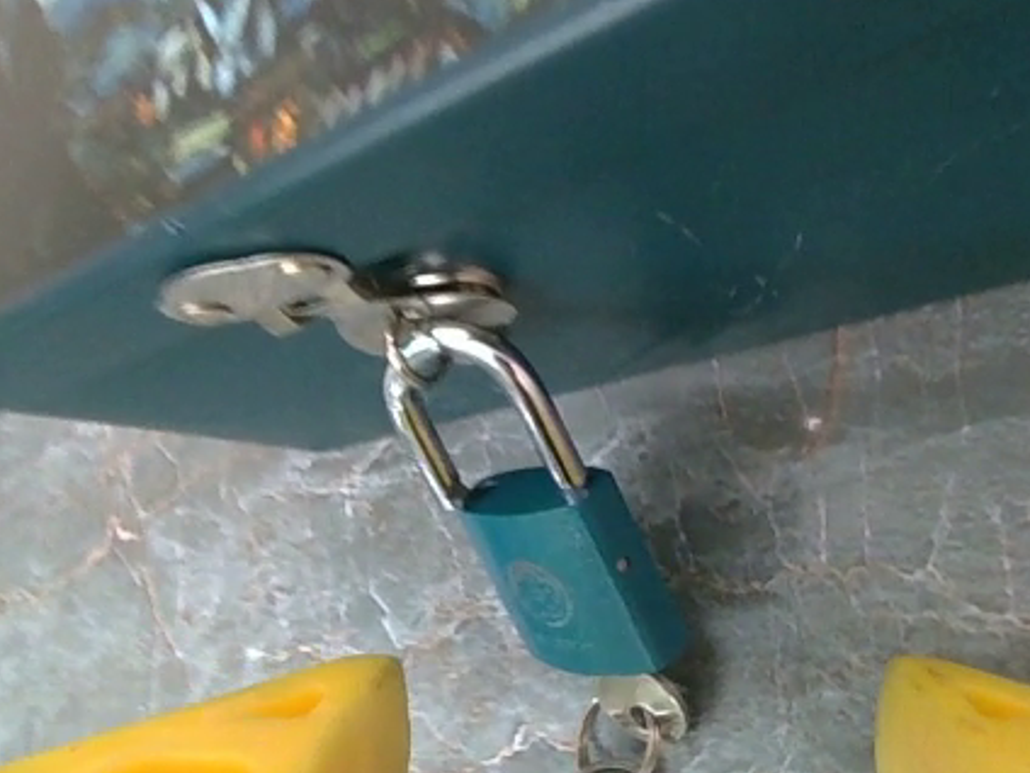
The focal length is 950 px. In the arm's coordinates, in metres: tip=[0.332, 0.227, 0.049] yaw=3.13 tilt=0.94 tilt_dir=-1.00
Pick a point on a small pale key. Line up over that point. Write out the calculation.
Small pale key: at (649, 703)
Spot straight below the gripper: (798, 686)
Gap right in the picture ≈ -0.020 m
Gap up in the picture ≈ -0.002 m
Picture right, in the arm's axes = (cos(yaw), sin(yaw)) = (cos(3.13), sin(3.13)) = (-1.000, 0.012)
Picture up, in the arm's axes = (-sin(yaw), cos(yaw)) = (-0.012, -1.000)
Move = gap right * picture right + gap up * picture up = -0.020 * (-1.000, 0.012) + (-0.002) * (-0.012, -1.000) = (0.020, 0.002) m
Goal = tip + move = (0.332, 0.227) + (0.020, 0.002) = (0.352, 0.229) m
Distance to move = sqrt(0.020^2 + 0.002^2) = 0.02010 m
Lined up before moving (within 0.02 m)? 0.02010 >= 0.02, so no
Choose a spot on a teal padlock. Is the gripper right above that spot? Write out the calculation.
Teal padlock: at (572, 570)
Spot straight below the gripper: (798, 686)
Gap right in the picture ≈ -0.014 m
Gap up in the picture ≈ 0.014 m
Picture right, in the arm's axes = (cos(yaw), sin(yaw)) = (cos(3.13), sin(3.13)) = (-1.000, 0.012)
Picture up, in the arm's axes = (-sin(yaw), cos(yaw)) = (-0.012, -1.000)
Move = gap right * picture right + gap up * picture up = -0.014 * (-1.000, 0.012) + 0.014 * (-0.012, -1.000) = (0.014, -0.014) m
Goal = tip + move = (0.332, 0.227) + (0.014, -0.014) = (0.346, 0.213) m
Distance to move = sqrt(0.014^2 + (-0.014)^2) = 0.01980 m
Lined up (within 0.02 m)? 0.01980 < 0.02, so yes
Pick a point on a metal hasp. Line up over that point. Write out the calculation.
Metal hasp: at (317, 290)
Spot straight below the gripper: (798, 686)
Gap right in the picture ≈ -0.017 m
Gap up in the picture ≈ 0.039 m
Picture right, in the arm's axes = (cos(yaw), sin(yaw)) = (cos(3.13), sin(3.13)) = (-1.000, 0.012)
Picture up, in the arm's axes = (-sin(yaw), cos(yaw)) = (-0.012, -1.000)
Move = gap right * picture right + gap up * picture up = -0.017 * (-1.000, 0.012) + 0.039 * (-0.012, -1.000) = (0.017, -0.039) m
Goal = tip + move = (0.332, 0.227) + (0.017, -0.039) = (0.349, 0.188) m
Distance to move = sqrt(0.017^2 + (-0.039)^2) = 0.043 m
Lined up before moving (within 0.02 m)? 0.043 >= 0.02, so no
